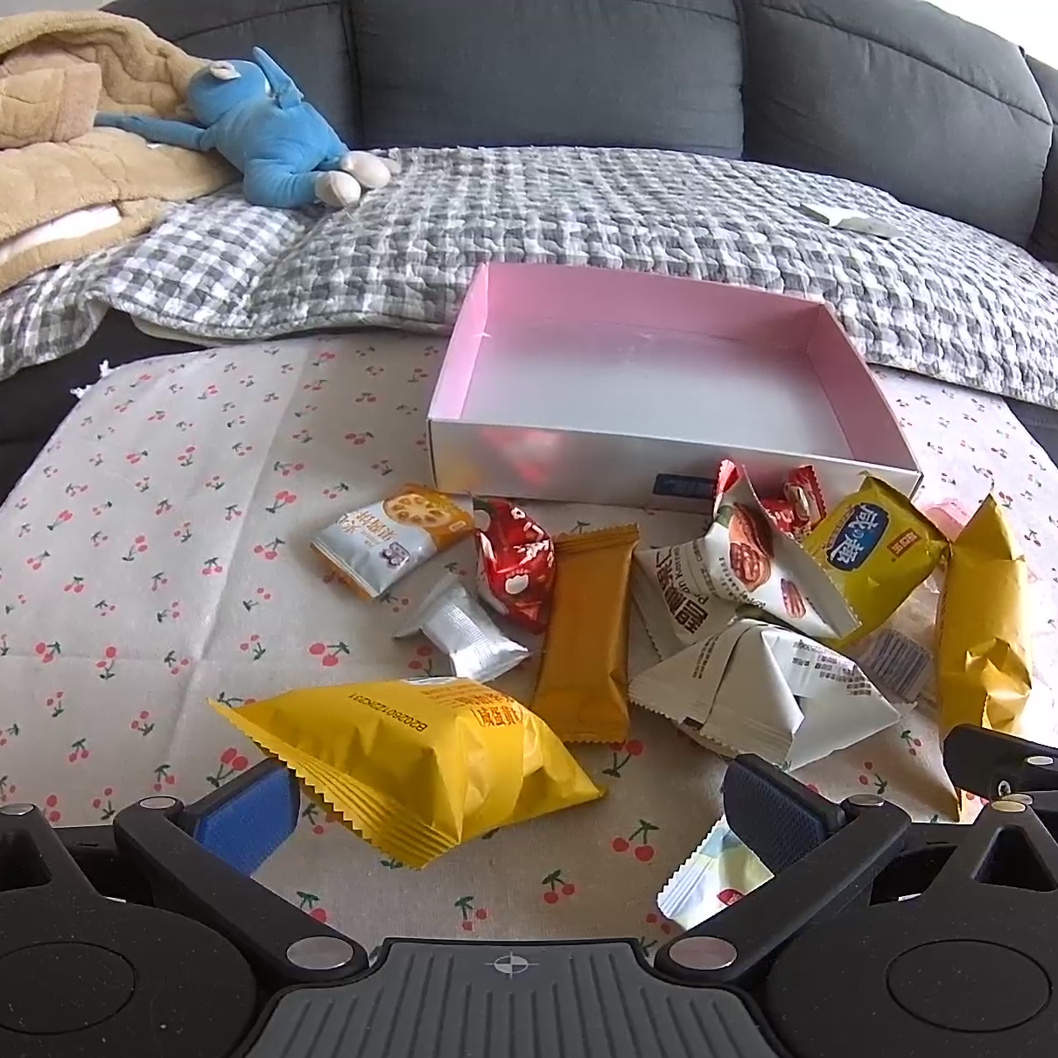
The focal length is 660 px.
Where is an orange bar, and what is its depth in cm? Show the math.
Location: (588, 632)
Opposite edges: (545, 632), (627, 636)
Span in the image = √((627 − 545)² + (636 − 632)²) = 82 px
Physical span ≈ 3.3 cm
Depth = focal length × physical span / span in the image = 660 × 3.3 / 82 = 26.6 cm
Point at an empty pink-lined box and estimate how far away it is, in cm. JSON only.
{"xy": [667, 301], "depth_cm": 41.3}
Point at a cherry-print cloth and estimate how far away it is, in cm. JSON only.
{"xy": [101, 542], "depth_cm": 31.1}
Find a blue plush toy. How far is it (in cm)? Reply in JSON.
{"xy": [266, 144], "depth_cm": 56.9}
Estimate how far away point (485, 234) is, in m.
0.45
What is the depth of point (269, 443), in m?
0.36
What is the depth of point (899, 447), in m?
0.30
